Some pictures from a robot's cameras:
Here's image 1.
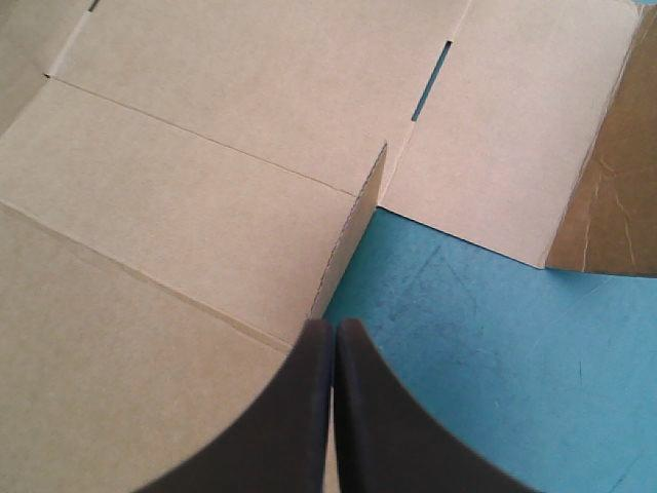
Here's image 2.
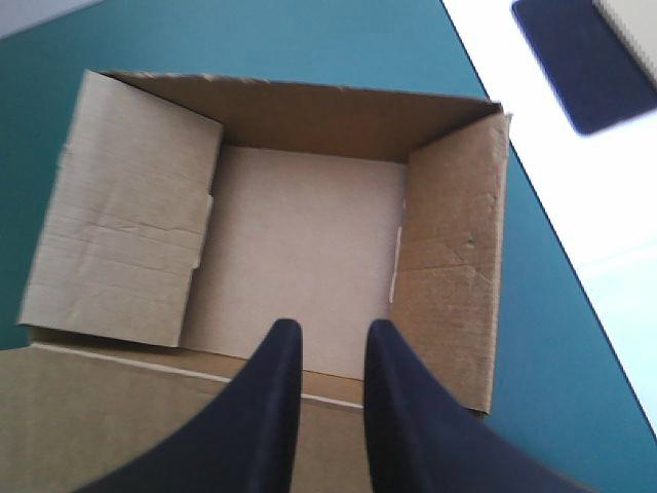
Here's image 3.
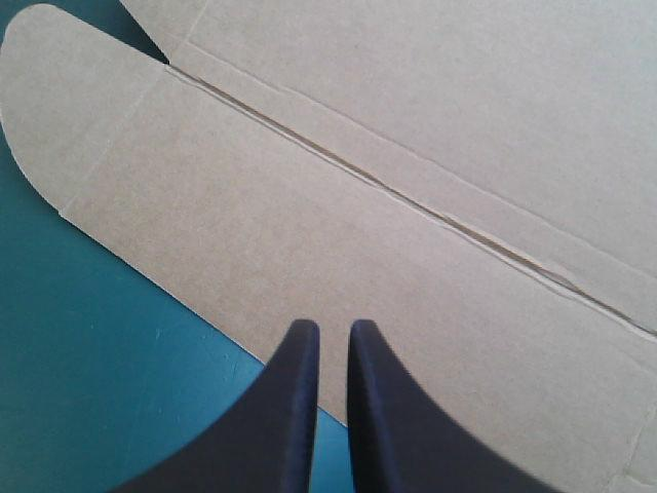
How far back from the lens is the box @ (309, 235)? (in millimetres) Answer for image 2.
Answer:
about 410 mm
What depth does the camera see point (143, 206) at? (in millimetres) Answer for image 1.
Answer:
about 352 mm
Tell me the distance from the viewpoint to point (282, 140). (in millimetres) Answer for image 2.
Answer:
about 403 mm
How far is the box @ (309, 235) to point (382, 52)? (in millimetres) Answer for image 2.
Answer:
about 174 mm
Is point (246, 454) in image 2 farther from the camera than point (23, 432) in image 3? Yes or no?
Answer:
no
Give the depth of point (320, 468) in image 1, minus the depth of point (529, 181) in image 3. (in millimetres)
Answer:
-202 mm
